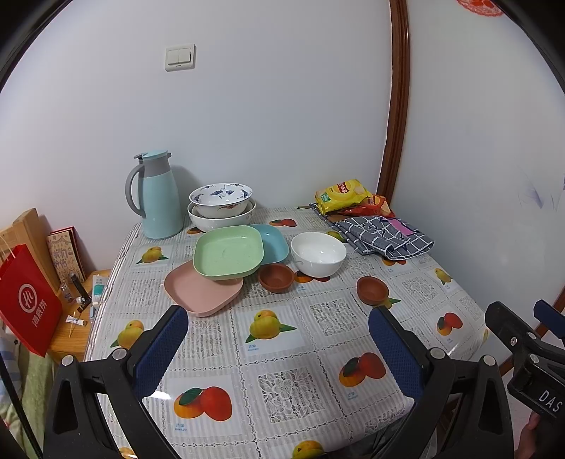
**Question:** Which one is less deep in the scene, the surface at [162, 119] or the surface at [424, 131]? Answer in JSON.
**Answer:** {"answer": "surface at [162, 119]"}

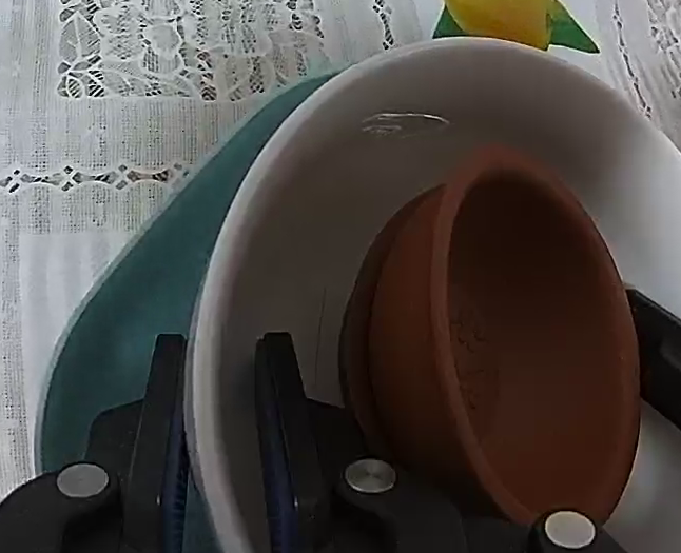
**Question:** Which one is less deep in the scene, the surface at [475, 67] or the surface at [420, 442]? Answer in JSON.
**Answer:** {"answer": "surface at [420, 442]"}

